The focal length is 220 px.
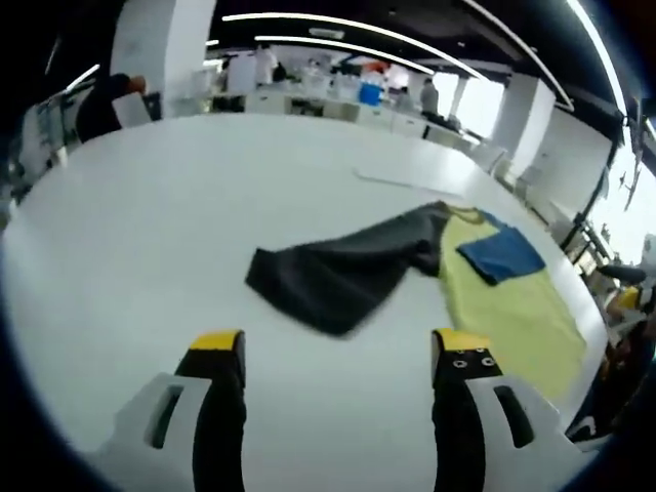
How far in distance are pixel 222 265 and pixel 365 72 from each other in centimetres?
648.9

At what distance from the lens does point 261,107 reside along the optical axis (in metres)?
1.750

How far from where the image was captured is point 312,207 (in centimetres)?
31.6

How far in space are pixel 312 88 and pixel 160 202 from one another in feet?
6.839

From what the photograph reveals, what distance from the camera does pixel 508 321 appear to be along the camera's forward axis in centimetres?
21.0

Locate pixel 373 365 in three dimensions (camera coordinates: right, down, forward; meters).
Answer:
(0.031, 0.105, 0.160)

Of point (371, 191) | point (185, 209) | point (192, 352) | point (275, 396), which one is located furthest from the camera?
point (371, 191)

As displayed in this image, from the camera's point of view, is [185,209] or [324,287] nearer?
[324,287]

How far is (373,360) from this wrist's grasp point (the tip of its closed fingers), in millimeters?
73

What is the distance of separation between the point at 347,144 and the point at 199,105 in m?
2.535

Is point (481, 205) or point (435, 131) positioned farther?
point (435, 131)

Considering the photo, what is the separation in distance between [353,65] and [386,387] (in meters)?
6.151

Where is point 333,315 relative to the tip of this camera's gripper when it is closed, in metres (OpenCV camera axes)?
(0.000, 0.014, 0.058)

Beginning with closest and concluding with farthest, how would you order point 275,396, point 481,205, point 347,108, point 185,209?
point 275,396 → point 185,209 → point 481,205 → point 347,108

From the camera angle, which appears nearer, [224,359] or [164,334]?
[224,359]

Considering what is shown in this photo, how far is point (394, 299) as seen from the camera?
21.8cm

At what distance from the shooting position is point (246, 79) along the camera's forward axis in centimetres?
153.8

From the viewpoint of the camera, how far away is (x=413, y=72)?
4.511 meters

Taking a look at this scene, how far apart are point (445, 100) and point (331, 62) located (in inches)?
129.58

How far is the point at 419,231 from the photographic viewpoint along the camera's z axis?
0.314m

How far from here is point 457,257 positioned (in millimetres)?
287

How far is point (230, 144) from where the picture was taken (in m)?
0.474

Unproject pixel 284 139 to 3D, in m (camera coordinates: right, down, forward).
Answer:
(-0.143, -0.278, 0.543)

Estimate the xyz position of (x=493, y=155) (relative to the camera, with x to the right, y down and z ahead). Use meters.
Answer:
(1.825, -0.995, 1.899)

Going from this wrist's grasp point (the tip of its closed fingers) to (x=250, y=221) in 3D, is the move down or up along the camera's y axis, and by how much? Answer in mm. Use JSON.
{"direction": "up", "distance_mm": 75}

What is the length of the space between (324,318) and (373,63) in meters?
6.666

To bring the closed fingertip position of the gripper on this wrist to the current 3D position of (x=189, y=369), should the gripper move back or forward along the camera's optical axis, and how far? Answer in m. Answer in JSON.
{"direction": "back", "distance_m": 0.061}
